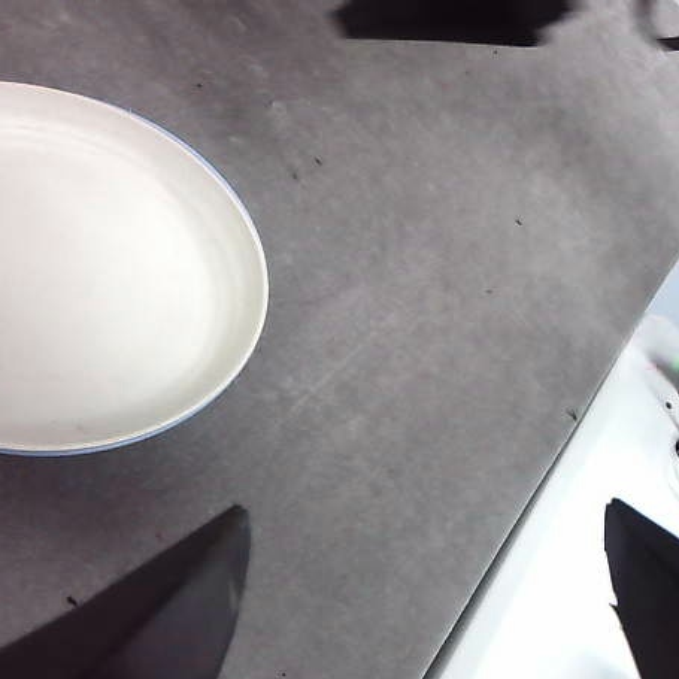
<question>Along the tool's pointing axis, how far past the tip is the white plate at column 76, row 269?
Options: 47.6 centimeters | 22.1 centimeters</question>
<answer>22.1 centimeters</answer>
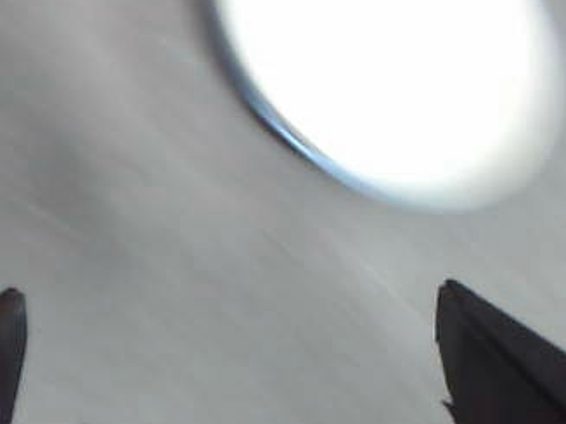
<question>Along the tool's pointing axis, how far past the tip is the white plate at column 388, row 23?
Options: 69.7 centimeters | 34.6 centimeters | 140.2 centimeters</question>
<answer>34.6 centimeters</answer>
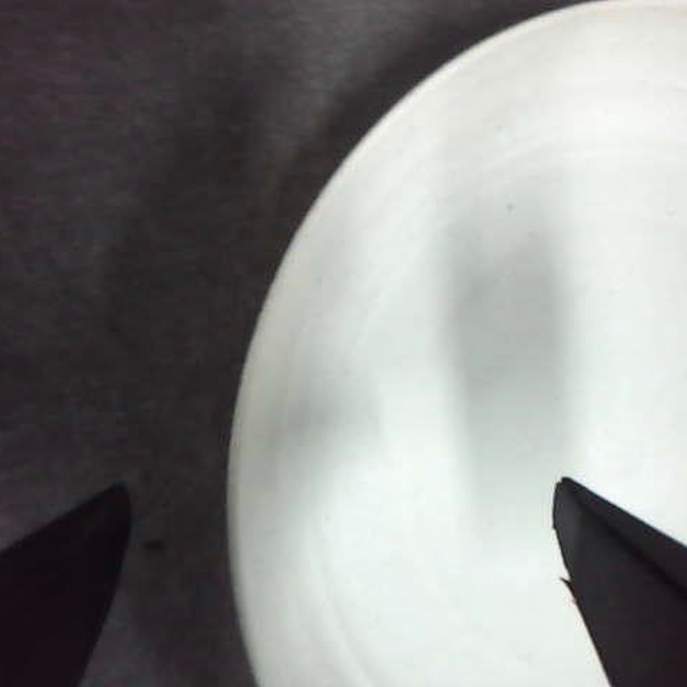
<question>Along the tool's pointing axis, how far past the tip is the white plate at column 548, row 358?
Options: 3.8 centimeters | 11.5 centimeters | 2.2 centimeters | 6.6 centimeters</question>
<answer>3.8 centimeters</answer>
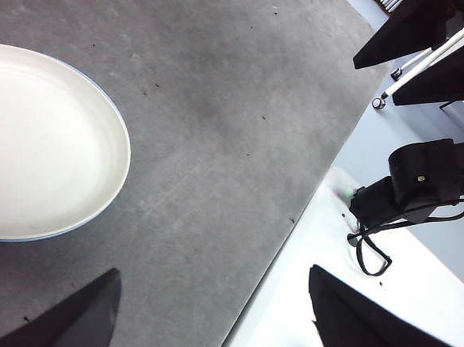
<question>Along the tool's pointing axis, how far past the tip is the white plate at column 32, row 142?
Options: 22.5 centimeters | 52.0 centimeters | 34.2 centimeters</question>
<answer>22.5 centimeters</answer>
